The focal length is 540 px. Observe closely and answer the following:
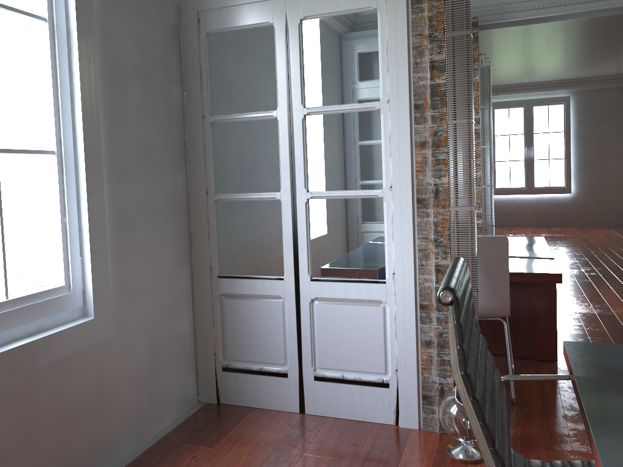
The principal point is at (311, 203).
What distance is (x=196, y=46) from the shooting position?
2938 mm

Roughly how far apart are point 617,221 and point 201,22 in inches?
414

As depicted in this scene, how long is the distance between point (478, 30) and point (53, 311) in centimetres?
527

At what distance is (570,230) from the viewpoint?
10.4 meters

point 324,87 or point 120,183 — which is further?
point 324,87

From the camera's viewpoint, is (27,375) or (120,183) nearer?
(27,375)

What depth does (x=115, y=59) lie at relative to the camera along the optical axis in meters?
2.49

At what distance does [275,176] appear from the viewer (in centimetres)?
286

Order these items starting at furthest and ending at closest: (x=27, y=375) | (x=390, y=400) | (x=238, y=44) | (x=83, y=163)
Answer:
(x=238, y=44) > (x=390, y=400) > (x=83, y=163) > (x=27, y=375)

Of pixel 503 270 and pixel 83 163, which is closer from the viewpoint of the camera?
pixel 83 163

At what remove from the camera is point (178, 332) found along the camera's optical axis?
2924mm

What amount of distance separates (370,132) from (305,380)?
4.41 ft

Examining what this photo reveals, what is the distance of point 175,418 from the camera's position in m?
2.88

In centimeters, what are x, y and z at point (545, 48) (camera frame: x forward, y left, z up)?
(798, -346, 229)

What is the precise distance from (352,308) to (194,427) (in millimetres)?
1015

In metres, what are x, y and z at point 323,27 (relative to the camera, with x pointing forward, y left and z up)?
(2.71, -0.06, 0.89)

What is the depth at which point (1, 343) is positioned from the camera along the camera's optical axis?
78.9 inches

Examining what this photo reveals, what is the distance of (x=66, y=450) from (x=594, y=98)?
11.4m

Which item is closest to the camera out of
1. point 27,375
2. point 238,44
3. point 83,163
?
point 27,375

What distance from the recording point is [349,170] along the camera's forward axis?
2.71m

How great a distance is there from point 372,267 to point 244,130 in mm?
993

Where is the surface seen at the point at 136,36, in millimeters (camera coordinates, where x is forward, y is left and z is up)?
(2638, 856, 816)

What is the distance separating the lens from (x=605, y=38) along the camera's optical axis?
24.5 ft
